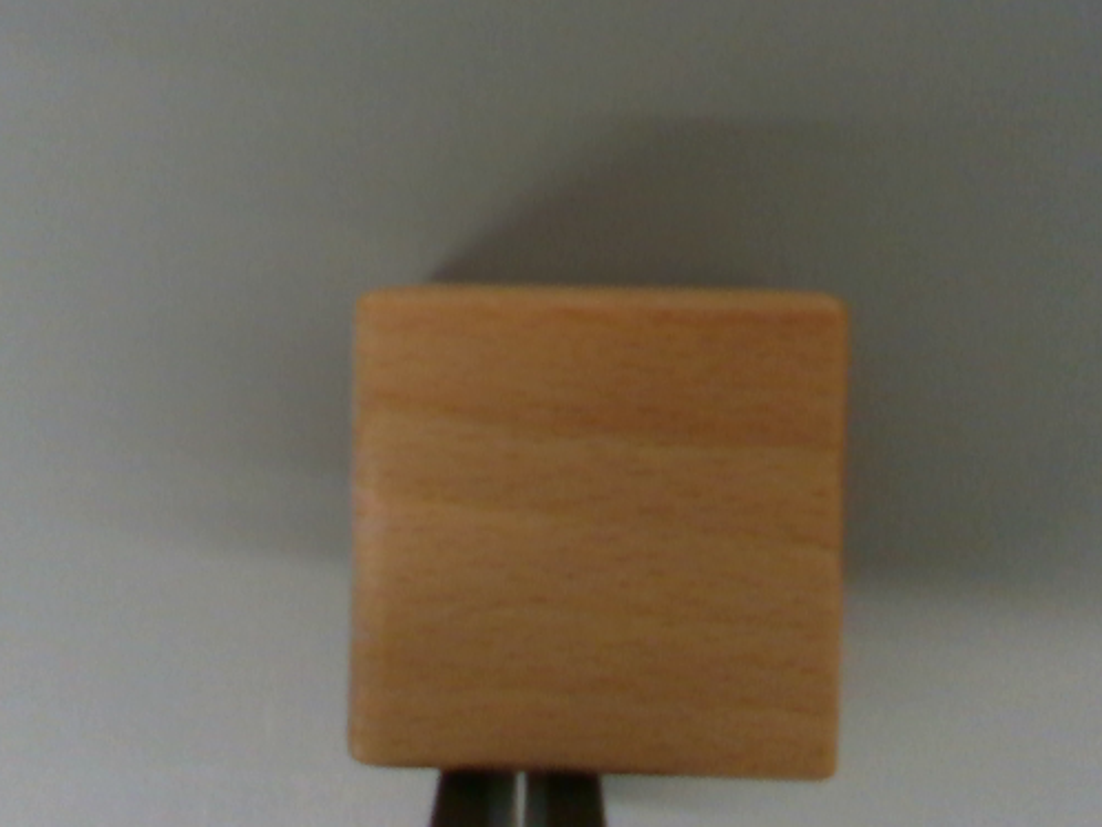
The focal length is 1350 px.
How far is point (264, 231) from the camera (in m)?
0.165
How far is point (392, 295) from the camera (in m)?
0.121
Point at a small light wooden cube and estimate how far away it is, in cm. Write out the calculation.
Pixel: (600, 472)
Edges: (355, 526), (842, 535)
Apparent size = sqrt((842 - 355)**2 + (535 - 526)**2) = 487 px
True size ~ 4.3 cm
Distance from the camera = focal length * true size / apparent size = 1350 * 4.3 / 487 = 11.9 cm
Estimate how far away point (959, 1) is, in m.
0.161
